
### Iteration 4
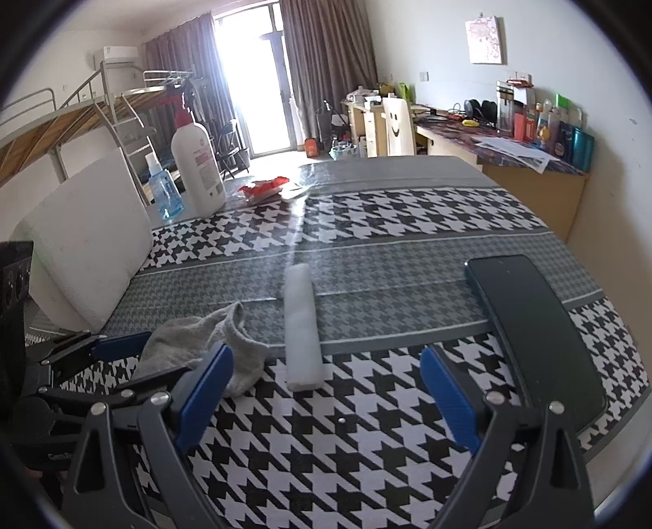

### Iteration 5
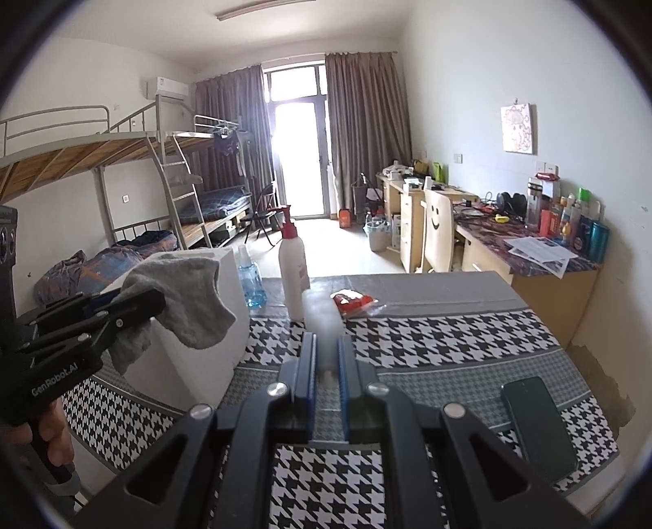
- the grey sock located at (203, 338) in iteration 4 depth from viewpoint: 16.4cm
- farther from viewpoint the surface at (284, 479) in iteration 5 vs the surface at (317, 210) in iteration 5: The surface at (317, 210) in iteration 5
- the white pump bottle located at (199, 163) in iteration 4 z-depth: 29.1cm
